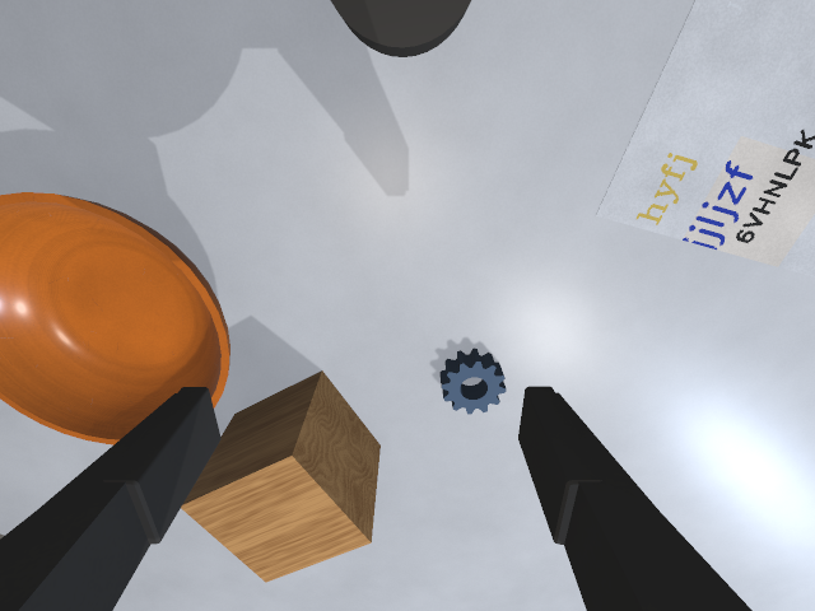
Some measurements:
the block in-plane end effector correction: left 1 inch; down 2 inches
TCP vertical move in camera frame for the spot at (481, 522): down
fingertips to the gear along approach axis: 3 inches
